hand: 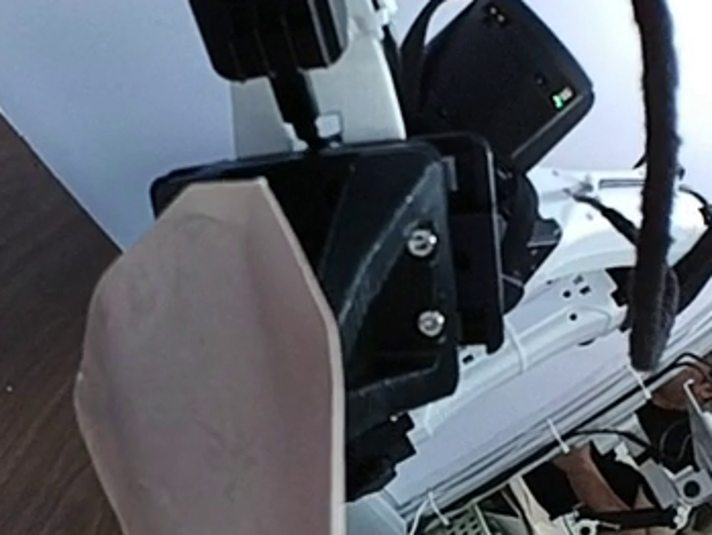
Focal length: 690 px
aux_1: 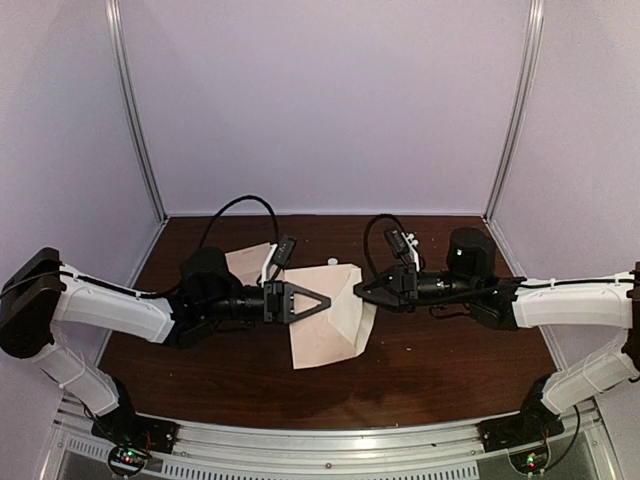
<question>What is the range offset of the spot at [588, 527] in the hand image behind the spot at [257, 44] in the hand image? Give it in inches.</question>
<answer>44.0 in</answer>
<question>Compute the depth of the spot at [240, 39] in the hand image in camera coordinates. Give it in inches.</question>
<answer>6.5 in</answer>
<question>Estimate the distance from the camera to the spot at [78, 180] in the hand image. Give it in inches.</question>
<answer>26.1 in</answer>
